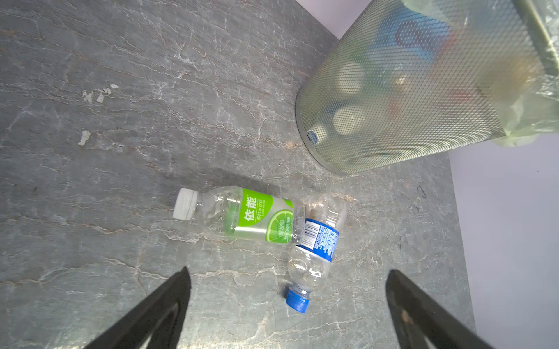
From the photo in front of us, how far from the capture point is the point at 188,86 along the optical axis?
291 mm

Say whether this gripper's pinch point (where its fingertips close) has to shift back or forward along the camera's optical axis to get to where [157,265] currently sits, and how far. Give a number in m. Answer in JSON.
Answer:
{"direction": "forward", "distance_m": 0.128}

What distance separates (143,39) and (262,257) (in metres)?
0.333

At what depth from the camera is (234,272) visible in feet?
0.859

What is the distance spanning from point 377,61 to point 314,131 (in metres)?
0.138

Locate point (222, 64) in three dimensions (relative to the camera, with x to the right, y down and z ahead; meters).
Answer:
(-0.102, -0.169, 0.330)

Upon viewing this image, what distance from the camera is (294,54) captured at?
1.418 ft

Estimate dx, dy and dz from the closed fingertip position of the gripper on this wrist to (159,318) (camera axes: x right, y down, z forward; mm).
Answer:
(-46, 1, -20)

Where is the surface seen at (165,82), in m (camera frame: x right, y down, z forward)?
(-0.165, -0.116, 0.275)

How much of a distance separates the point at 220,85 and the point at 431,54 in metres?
0.277

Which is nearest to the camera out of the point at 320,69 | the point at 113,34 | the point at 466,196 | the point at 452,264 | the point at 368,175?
the point at 113,34

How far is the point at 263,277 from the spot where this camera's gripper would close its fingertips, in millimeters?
208

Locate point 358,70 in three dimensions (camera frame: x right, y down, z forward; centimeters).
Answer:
(10.1, -12.8, 26.6)

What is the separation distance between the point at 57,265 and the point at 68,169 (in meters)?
0.087

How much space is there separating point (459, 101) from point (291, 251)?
0.863 ft

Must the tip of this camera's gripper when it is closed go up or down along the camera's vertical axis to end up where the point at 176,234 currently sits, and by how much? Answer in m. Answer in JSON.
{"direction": "down", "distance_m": 0.021}

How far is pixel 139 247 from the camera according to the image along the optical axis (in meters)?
0.218

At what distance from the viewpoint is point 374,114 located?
0.270 meters

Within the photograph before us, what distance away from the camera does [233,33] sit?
0.358 metres

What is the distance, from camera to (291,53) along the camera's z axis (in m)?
0.427

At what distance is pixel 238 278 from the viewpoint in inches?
10.33

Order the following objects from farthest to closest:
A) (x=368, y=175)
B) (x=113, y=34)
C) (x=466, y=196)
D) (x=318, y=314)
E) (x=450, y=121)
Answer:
(x=466, y=196) > (x=368, y=175) > (x=318, y=314) > (x=113, y=34) > (x=450, y=121)

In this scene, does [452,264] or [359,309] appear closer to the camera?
[359,309]

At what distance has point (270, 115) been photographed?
13.99 inches

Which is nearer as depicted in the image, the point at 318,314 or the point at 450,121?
the point at 450,121

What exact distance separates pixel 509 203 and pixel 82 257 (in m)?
0.995

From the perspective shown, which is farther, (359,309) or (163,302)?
(359,309)
